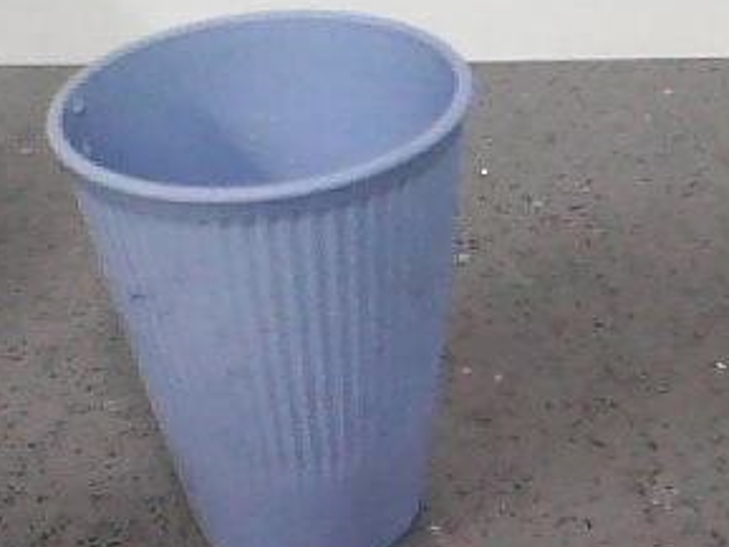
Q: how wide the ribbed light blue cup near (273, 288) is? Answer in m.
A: 0.067 m
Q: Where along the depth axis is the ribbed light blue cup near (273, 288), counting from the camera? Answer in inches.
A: 8.5 in
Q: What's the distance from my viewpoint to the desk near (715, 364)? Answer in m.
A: 0.328 m
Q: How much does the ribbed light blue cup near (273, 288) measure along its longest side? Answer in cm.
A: 11.8 cm
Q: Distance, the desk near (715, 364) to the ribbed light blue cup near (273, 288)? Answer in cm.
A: 16.0 cm
